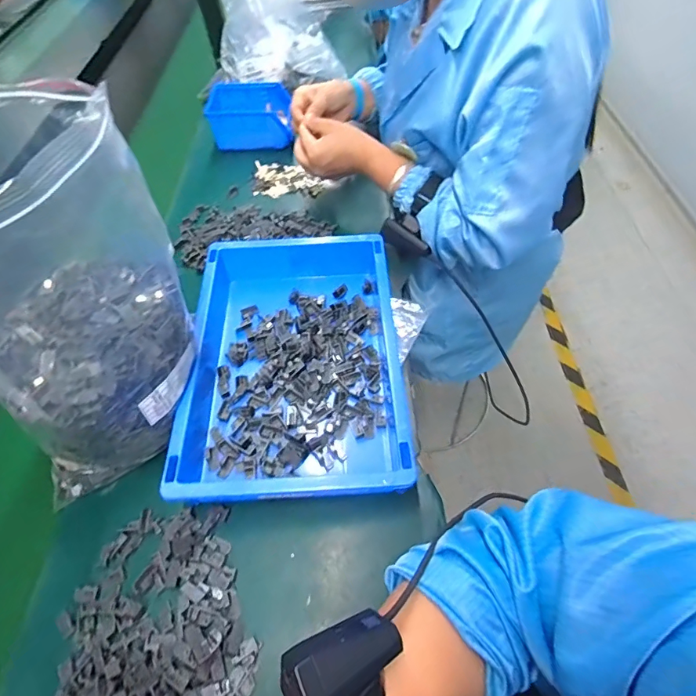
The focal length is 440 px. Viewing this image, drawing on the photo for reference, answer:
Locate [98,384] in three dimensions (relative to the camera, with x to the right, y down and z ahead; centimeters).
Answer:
(-19.1, 2.8, 33.4)

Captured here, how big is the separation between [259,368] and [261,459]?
105mm

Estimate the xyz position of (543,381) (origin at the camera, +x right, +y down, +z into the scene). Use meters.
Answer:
(0.574, 0.098, 1.283)

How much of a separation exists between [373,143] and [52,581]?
587 mm

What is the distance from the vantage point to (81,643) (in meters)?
0.341

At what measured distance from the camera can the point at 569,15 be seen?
1.318 ft

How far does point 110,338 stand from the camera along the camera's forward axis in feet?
1.151

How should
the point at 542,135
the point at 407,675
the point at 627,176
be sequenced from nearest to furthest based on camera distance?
the point at 407,675, the point at 542,135, the point at 627,176

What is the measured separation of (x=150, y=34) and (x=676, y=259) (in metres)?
2.062

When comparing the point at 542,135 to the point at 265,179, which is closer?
the point at 542,135

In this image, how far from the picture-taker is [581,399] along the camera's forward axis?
127.2 centimetres

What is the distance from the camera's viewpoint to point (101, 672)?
325 millimetres

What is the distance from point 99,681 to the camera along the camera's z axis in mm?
320

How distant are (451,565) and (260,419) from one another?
22.3 centimetres

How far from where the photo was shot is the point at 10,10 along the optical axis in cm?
139.7

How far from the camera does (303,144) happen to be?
0.595 metres

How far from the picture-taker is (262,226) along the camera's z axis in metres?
0.635

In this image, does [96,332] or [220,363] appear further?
[220,363]

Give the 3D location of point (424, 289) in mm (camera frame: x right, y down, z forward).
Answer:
(126, -96, 720)

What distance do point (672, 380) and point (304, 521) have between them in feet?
4.453

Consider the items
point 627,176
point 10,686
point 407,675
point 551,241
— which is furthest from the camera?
point 627,176

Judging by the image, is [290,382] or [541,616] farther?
[290,382]

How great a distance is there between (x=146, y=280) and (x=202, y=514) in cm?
22.0
